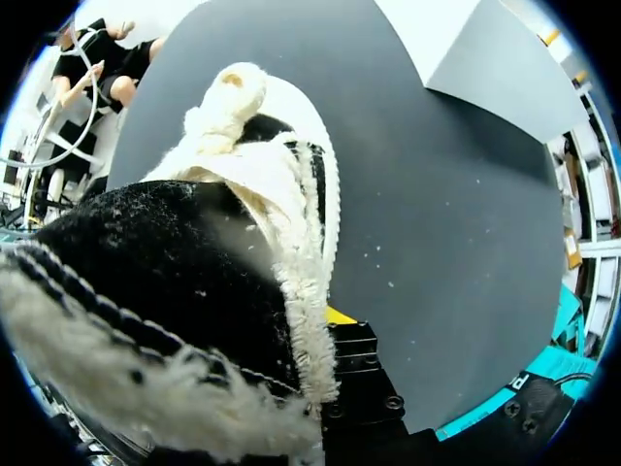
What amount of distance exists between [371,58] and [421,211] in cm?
16.5

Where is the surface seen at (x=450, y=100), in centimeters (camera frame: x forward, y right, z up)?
(14.7, 14.8, 13.7)

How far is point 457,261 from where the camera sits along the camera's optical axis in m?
0.14

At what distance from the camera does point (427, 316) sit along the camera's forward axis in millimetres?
132

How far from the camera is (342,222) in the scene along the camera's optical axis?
0.14 m

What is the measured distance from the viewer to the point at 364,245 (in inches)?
5.40

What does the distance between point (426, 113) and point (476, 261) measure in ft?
0.46

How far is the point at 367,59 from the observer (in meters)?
0.15

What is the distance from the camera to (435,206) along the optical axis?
139 mm

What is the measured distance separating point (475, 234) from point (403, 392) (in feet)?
0.50

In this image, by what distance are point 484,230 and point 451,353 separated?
116 mm

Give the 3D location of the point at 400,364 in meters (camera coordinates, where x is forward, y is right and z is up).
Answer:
(0.129, 0.073, -0.109)

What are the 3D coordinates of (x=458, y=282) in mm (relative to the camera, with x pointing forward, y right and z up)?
(134, 122, -43)

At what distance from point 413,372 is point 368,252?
116 mm

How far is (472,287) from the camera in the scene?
13.3 centimetres

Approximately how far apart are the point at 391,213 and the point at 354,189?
0.103ft

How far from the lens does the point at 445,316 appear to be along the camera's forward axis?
132 millimetres

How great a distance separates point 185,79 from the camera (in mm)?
154
